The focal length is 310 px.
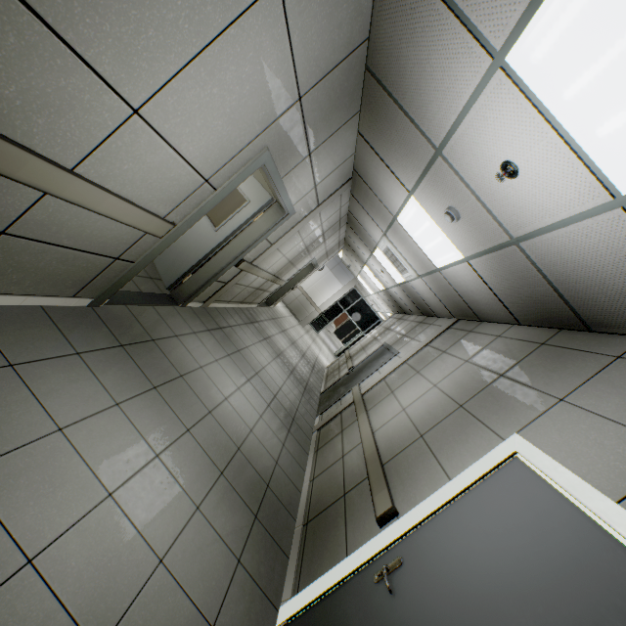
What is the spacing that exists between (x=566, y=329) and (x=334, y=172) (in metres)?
3.30

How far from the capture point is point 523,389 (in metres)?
2.62

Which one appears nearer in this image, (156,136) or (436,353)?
(156,136)

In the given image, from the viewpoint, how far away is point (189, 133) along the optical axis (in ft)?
6.70

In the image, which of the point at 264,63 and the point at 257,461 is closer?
the point at 264,63

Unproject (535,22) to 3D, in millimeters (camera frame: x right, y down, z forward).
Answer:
(1012, -1324, 1424)

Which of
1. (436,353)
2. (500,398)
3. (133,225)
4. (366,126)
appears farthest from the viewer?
(436,353)

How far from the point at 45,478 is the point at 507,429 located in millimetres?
2963

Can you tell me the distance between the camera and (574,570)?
1.33 m

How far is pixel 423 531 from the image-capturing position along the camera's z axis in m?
2.06

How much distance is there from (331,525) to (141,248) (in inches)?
119

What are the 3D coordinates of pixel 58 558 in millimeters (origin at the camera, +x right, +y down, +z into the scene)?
(-1208, 1167, 1484)

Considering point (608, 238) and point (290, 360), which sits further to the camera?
point (290, 360)

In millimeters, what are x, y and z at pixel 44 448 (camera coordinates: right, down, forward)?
(-1513, 763, 1764)

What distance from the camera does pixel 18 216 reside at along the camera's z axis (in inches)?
67.6

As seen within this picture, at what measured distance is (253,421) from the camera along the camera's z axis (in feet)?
13.4

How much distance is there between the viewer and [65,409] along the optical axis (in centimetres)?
203

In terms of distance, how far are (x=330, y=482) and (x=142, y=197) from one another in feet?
11.2

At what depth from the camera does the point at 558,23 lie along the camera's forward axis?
1.36 m

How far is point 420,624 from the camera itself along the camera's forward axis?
1.58m

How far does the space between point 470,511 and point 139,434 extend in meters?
2.36

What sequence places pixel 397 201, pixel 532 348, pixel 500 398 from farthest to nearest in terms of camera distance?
pixel 397 201 > pixel 532 348 > pixel 500 398

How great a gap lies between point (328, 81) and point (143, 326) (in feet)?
9.80
